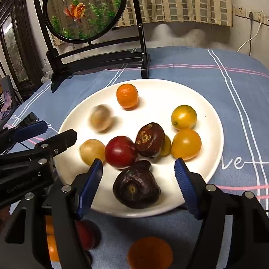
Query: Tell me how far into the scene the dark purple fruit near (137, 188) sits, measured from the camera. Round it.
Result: It's 12 cm away.
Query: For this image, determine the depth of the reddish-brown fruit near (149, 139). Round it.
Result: I'd estimate 16 cm.
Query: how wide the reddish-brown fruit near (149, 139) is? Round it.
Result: It measures about 3 cm.
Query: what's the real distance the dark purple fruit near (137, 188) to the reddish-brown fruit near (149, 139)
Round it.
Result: 6 cm
